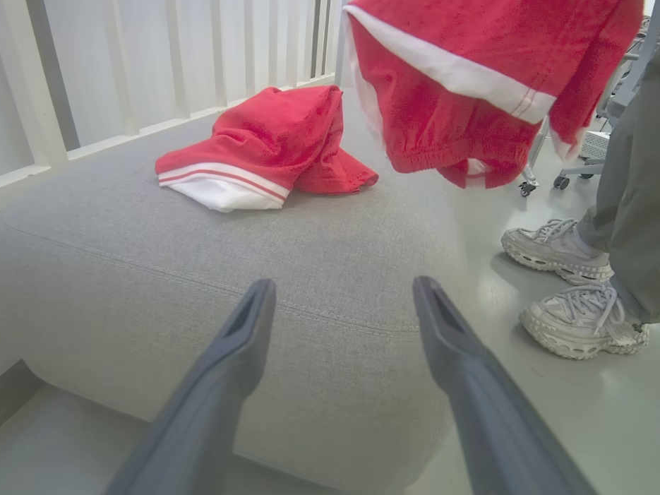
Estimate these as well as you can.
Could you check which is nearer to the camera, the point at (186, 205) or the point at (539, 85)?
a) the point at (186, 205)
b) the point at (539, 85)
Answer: b)
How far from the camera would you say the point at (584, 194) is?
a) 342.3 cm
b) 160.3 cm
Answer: b)
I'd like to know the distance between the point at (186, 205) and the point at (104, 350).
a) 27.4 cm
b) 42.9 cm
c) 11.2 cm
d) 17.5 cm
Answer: d)
